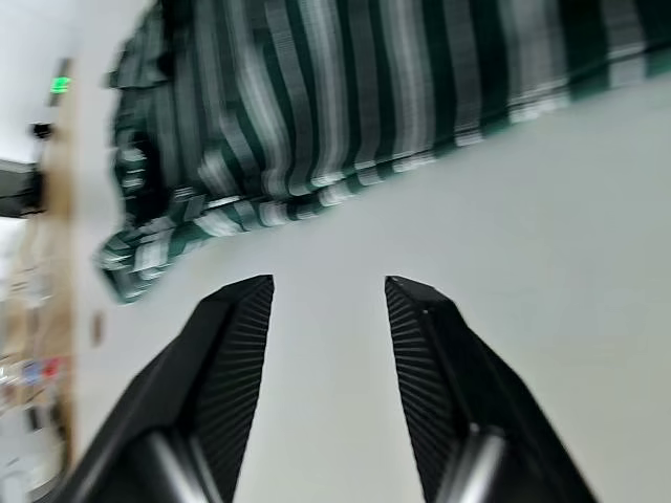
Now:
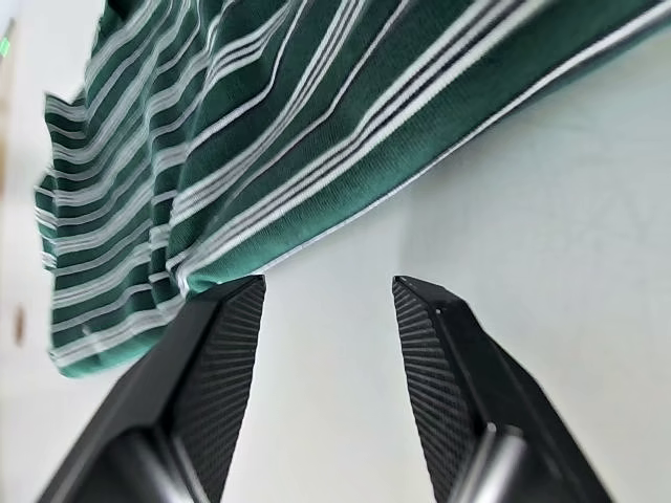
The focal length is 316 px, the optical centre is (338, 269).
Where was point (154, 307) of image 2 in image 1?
hidden
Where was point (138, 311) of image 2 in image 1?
hidden
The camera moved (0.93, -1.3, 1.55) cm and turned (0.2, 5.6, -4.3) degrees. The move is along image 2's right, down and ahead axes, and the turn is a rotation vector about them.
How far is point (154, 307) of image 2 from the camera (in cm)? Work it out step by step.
Same point in image 1: hidden, so can't triangulate
Estimated depth ≈ 18.2 cm
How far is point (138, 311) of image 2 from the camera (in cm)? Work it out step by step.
Same point in image 1: hidden, so can't triangulate
Estimated depth ≈ 19.1 cm
